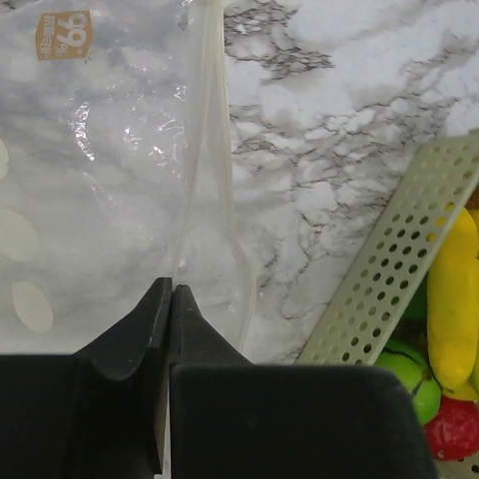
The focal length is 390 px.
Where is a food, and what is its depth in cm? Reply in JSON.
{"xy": [456, 268], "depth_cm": 29.5}
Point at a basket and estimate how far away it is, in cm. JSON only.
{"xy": [351, 333], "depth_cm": 33.0}
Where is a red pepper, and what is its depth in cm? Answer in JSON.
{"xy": [456, 431], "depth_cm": 36.2}
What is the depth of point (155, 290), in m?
0.130
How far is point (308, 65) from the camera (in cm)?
33.5
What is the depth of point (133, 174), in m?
0.303
